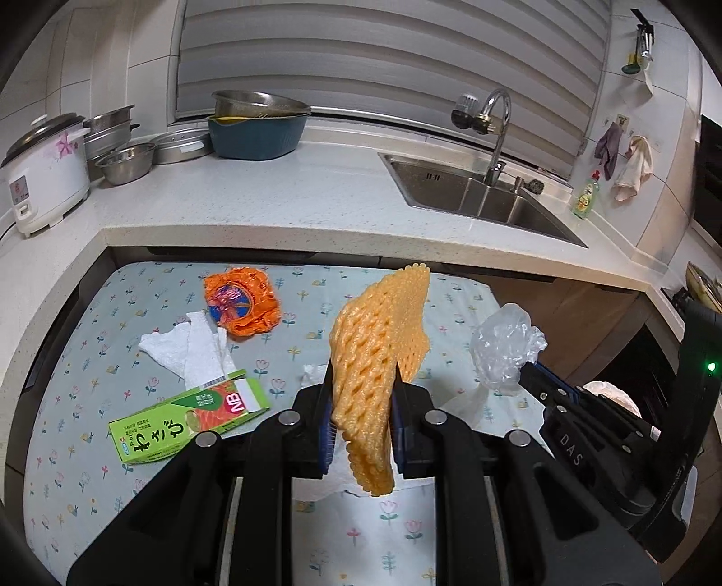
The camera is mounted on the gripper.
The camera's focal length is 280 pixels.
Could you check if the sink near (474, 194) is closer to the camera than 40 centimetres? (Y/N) N
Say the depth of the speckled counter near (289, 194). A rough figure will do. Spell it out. Forty-six centimetres
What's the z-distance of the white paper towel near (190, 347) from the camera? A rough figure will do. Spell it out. Twenty-seven centimetres
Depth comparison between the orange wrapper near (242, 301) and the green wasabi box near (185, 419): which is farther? The orange wrapper
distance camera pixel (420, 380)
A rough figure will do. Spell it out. Thirty centimetres
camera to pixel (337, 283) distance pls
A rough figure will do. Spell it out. Forty centimetres
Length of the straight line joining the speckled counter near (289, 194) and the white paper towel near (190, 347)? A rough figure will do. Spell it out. Thirty-one centimetres
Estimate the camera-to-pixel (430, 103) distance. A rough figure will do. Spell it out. Seventy-seven centimetres
